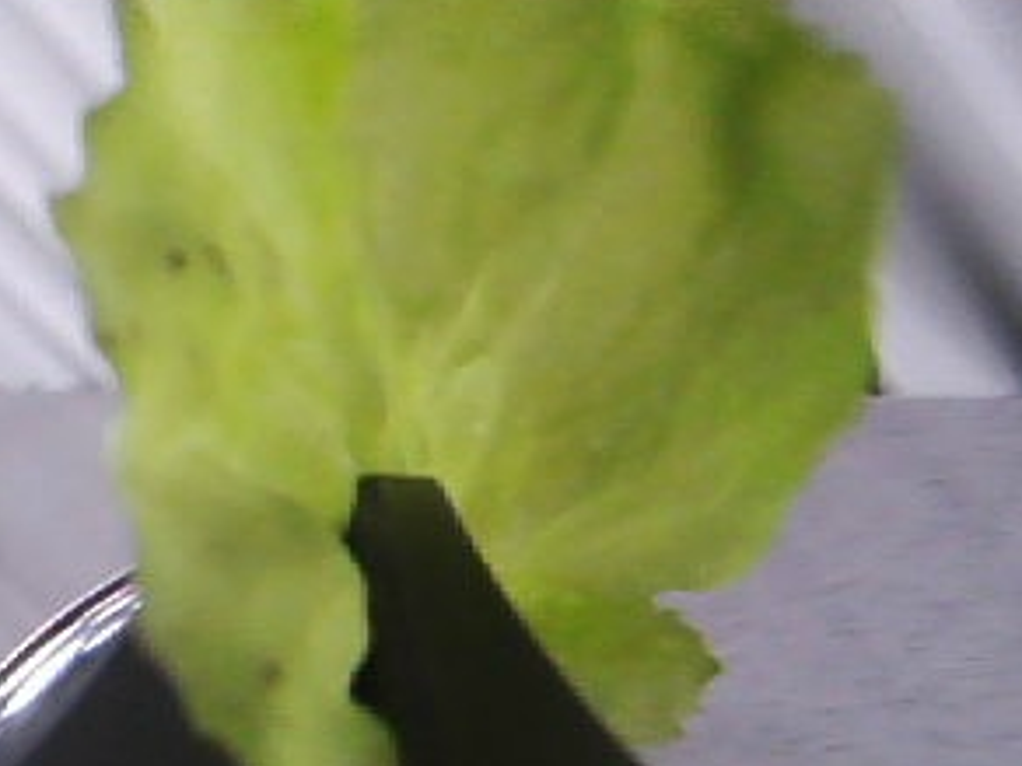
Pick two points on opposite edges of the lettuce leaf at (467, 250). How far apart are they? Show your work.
Actual size ≈ 5.0 cm
Opposite edges: (121, 463), (813, 38)
Apparent size = √((813 - 121)² + (463 - 38)²) = 812 px
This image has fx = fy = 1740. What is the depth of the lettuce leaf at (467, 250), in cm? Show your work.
Distance from the camera = focal length × actual size / apparent size = 1740 × 5.0 / 812 = 10.7 cm
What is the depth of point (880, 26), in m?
0.593
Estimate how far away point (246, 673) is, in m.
0.089
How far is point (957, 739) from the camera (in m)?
0.576
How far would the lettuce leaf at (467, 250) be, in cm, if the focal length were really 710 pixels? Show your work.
Distance from the camera = focal length × actual size / apparent size = 710 × 5.0 / 812 = 4.4 cm
